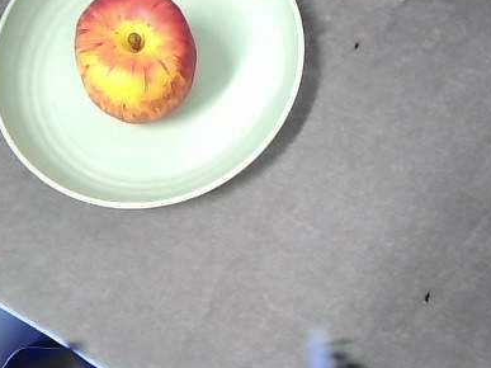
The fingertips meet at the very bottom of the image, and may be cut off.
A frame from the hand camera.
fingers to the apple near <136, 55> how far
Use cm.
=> 22.5 centimetres from the fingertips.
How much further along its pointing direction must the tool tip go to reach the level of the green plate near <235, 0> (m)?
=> 0.299 metres in the pointing direction.
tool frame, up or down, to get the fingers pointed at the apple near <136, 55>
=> Go up.
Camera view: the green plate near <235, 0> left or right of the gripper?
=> From what I can see, right.
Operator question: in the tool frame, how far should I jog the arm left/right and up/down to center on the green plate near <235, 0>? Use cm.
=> You'd move 2.3 centimetres right and 8.7 centimetres up.
